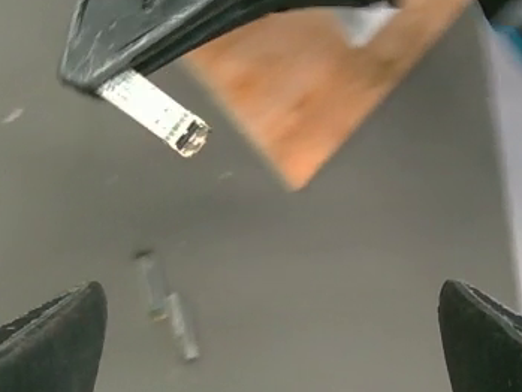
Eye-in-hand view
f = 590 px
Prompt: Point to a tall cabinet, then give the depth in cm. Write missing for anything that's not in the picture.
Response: missing

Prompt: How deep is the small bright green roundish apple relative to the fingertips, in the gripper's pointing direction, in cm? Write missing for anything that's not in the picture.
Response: missing

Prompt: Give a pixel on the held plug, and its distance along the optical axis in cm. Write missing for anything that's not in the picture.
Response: (154, 114), 20.3 cm

